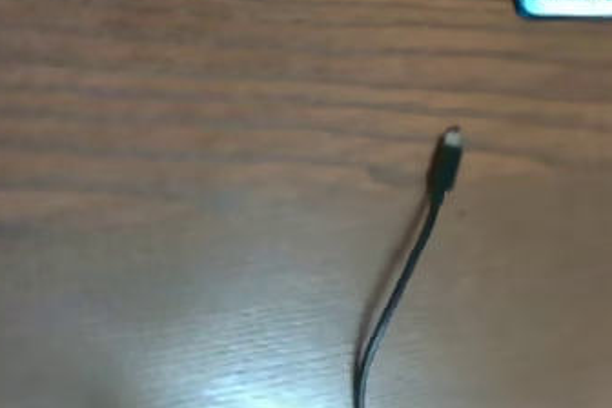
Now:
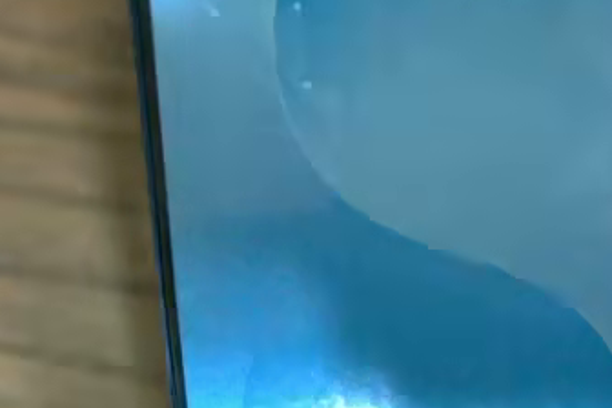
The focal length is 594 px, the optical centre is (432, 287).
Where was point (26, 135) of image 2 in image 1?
[322, 6]
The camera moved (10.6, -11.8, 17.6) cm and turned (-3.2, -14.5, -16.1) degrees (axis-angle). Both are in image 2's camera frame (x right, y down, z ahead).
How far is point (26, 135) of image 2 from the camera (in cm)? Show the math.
Match in image 1: (322, 6)
Lens distortion: small
Corrected for the turn = (322, 6) rotated by (3.2, 14.5, 16.1) degrees = (560, -35)
Shift in x = 560 - 26 = 534 px
Pixels from centre = 560 - 432 = 128 px
Depth = (focal length * move right - pixels from centre * move ahead) / shift = (594 * 10.6 - 128 * 17.6) / 534 = (6296.4 - 2252.8) / 534 = 4043.6 / 534 = 7.6 cm
